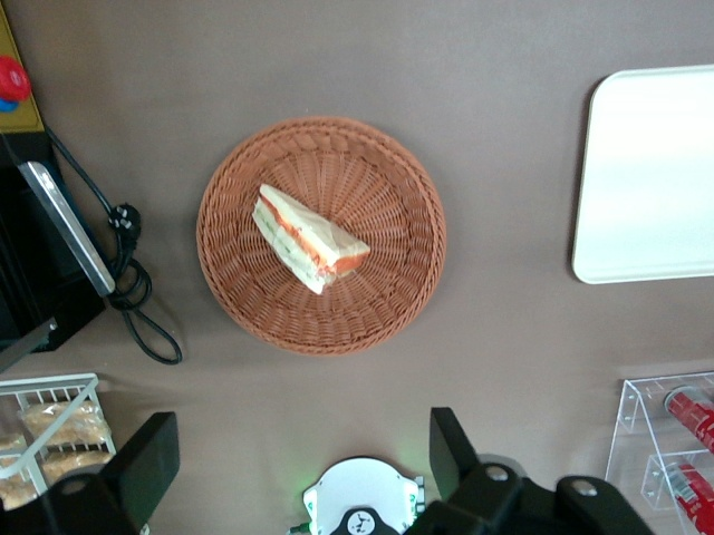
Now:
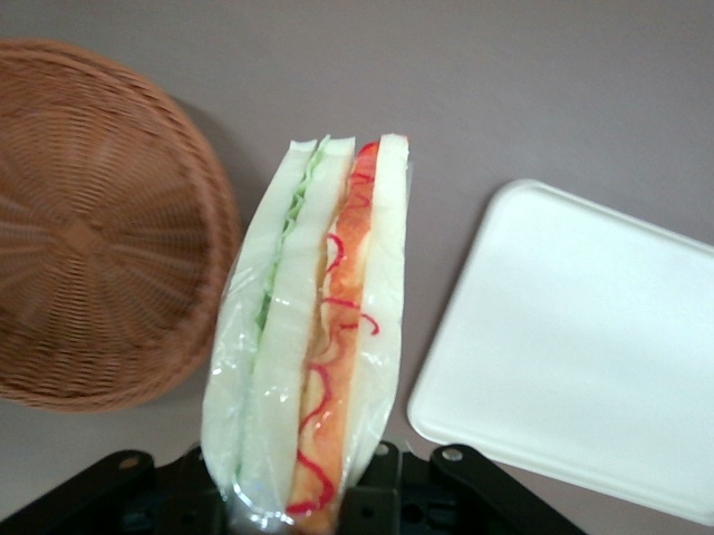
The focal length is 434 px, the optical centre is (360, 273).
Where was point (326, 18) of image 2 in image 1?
[434, 20]
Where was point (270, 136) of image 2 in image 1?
[421, 119]
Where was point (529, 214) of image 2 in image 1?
[621, 96]
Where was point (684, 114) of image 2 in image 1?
out of view
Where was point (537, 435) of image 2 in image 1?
[672, 252]
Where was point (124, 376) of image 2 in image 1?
[384, 315]
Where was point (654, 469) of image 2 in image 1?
out of view
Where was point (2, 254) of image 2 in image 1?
[279, 269]
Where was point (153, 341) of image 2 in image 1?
[390, 288]
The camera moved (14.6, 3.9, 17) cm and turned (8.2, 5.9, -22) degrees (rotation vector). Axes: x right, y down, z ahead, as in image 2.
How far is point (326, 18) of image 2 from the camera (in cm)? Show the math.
In image 1: (434, 20)
Lens distortion: small
With the camera's turn undone = (434, 20) rotated by (-8.2, -5.9, 22) degrees = (457, 133)
Parallax in x = 457 - 326 = 131 px
Pixels from centre = 457 - 360 = 97 px
Depth = (focal length * move right - pixels from centre * move ahead) / parallax = (434 * 14.6 - 97 * 17) / 131 = (6336.4 - 1649) / 131 = 4687.4 / 131 = 35.8 cm
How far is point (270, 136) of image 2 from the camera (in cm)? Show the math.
In image 1: (421, 119)
Lens distortion: small
With the camera's turn undone = (421, 119) rotated by (-8.2, -5.9, 22) degrees = (415, 210)
Parallax in x = 415 - 270 = 145 px
Pixels from centre = 415 - 360 = 55 px
Depth = (focal length * move right - pixels from centre * move ahead) / parallax = (434 * 14.6 - 55 * 17) / 145 = (6336.4 - 935) / 145 = 5401.4 / 145 = 37.3 cm
